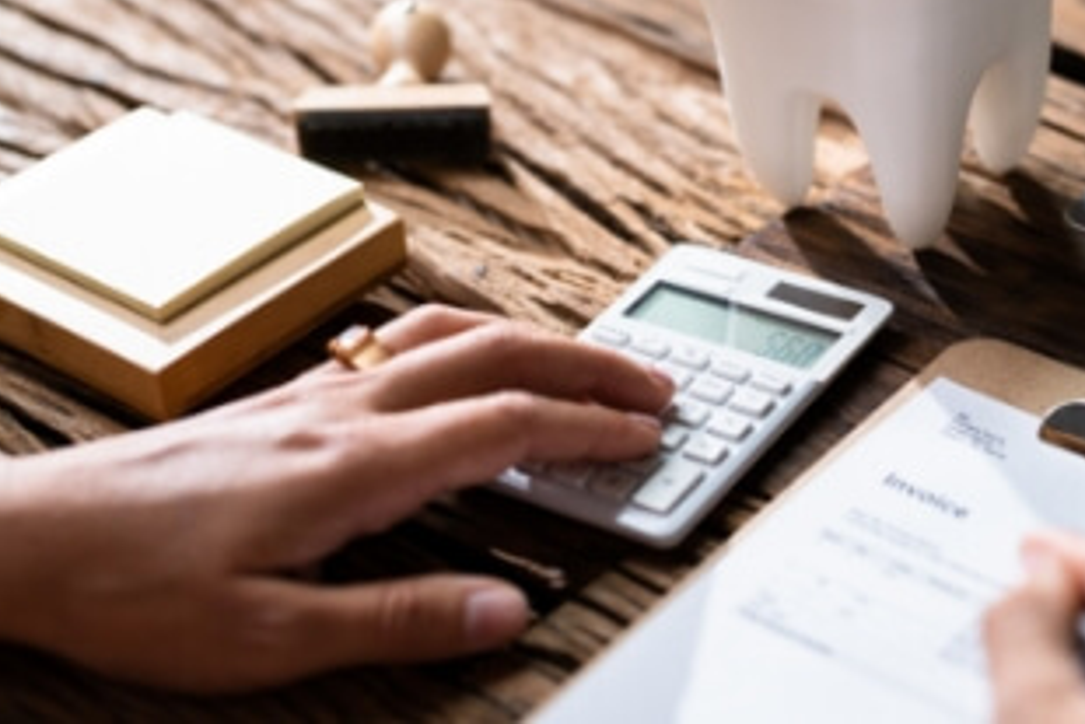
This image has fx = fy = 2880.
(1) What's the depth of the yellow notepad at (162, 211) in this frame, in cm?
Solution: about 95.1 centimetres
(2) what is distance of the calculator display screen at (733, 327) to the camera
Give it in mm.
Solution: about 943 millimetres
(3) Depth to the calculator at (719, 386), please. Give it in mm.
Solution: about 910 millimetres
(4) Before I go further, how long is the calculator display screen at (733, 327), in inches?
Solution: about 2.5 inches
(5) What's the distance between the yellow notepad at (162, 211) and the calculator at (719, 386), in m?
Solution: about 0.198 metres
